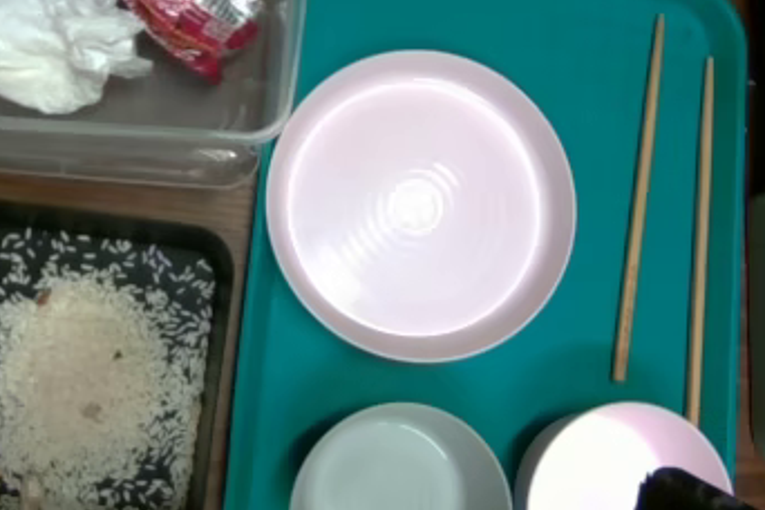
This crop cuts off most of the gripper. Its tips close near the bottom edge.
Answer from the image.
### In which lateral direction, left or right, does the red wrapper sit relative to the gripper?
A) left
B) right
A) left

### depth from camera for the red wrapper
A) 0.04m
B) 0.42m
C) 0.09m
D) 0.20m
B) 0.42m

